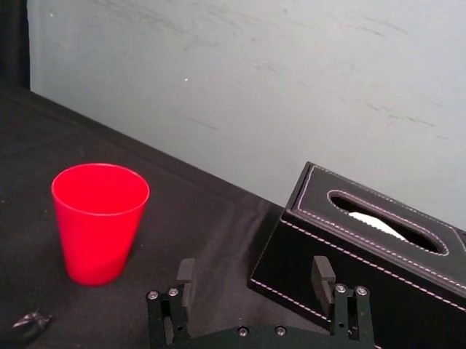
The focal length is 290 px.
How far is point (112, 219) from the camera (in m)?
0.184
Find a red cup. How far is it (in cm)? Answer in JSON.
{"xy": [100, 222], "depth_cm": 18.2}
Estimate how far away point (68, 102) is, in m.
0.818
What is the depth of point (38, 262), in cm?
22.8
